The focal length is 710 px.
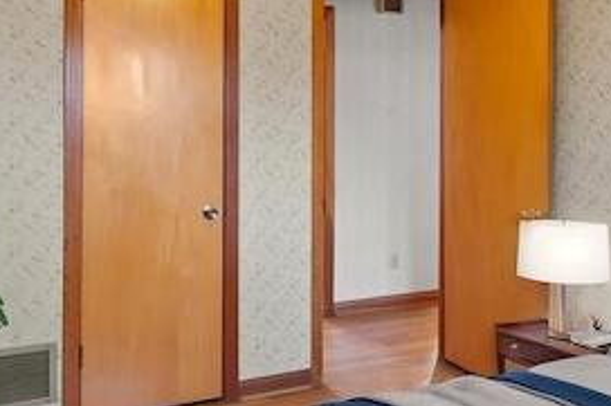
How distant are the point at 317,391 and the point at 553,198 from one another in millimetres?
1698

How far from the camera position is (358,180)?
604cm

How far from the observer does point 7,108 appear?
334 cm

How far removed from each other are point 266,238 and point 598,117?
6.07 feet

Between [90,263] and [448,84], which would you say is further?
[448,84]

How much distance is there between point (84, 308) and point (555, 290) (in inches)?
90.6

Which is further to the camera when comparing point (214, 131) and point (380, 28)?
point (380, 28)

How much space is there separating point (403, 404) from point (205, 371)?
1803 mm

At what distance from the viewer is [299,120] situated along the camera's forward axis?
13.0 ft

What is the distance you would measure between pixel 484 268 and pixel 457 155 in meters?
0.71

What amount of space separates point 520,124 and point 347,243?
2474mm

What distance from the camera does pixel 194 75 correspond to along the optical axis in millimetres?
3719

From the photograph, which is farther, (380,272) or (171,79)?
(380,272)

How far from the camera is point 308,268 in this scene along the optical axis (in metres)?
4.06

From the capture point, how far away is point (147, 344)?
12.1ft

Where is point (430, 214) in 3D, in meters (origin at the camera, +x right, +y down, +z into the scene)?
(1.12, 0.10, 6.31)

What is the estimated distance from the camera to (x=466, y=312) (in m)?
4.25

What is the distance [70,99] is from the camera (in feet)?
11.3

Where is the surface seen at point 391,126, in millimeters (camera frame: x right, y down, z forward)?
(761, -668, 6148)

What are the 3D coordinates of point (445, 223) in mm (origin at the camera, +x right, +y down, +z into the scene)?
(885, 123, 4426)

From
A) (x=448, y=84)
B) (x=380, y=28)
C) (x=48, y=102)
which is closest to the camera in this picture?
(x=48, y=102)

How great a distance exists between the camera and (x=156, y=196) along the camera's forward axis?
12.0 feet

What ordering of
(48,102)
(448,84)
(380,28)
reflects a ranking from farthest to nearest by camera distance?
(380,28) → (448,84) → (48,102)
